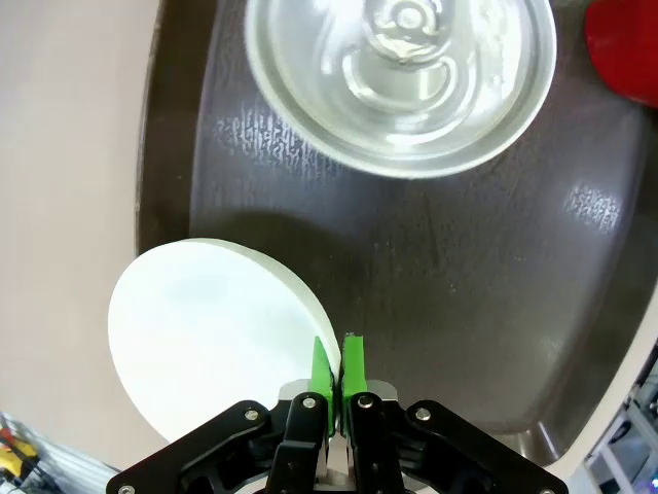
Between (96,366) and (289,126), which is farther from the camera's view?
(96,366)

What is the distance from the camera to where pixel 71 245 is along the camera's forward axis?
19.8cm

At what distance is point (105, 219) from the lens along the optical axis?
0.192 metres

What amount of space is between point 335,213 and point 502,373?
145mm

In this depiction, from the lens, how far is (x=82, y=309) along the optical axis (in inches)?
8.43

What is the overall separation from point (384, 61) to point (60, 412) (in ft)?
1.234

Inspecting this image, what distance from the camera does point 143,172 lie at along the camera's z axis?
0.500ft

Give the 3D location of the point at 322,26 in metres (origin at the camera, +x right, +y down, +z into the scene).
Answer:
(-0.005, -0.104, 0.148)

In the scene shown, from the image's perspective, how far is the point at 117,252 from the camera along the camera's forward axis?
198 mm

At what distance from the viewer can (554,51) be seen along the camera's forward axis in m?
0.142

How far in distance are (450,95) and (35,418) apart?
449mm

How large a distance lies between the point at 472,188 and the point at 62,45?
0.820ft

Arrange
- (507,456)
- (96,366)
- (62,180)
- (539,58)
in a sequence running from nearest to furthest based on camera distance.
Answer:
(507,456) < (539,58) < (62,180) < (96,366)

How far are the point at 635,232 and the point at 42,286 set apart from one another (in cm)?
39.6

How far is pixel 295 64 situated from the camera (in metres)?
0.155

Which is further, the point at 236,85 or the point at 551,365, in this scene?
the point at 551,365

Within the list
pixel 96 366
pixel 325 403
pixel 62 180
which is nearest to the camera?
pixel 325 403

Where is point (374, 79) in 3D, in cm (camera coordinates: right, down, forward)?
(1.8, -7.9, 15.6)

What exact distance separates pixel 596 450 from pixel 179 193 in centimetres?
223.3

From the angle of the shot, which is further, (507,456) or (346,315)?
(346,315)

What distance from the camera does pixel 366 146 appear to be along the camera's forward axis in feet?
0.547

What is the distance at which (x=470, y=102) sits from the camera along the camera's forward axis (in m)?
0.157

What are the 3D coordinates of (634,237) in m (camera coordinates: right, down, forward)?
(0.182, -0.011, 0.174)
